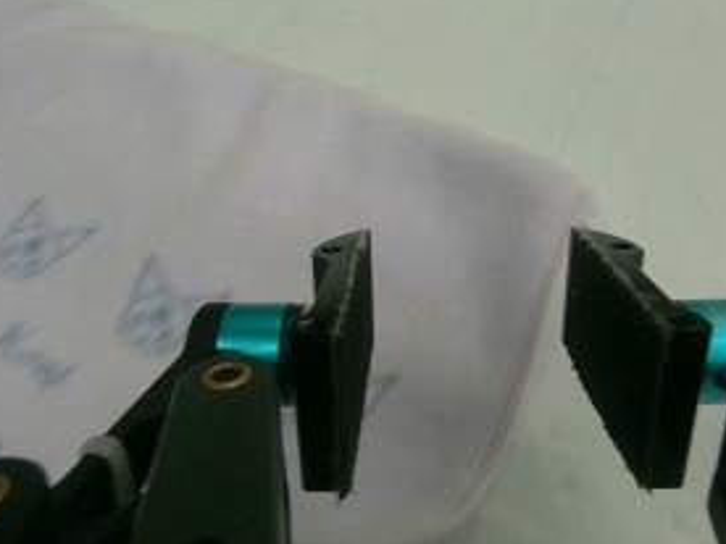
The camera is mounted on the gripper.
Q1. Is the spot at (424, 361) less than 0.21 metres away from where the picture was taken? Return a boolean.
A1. true

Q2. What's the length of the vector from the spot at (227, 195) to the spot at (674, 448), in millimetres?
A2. 147

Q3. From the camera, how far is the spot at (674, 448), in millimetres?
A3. 69

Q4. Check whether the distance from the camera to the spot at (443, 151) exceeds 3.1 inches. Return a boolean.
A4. true

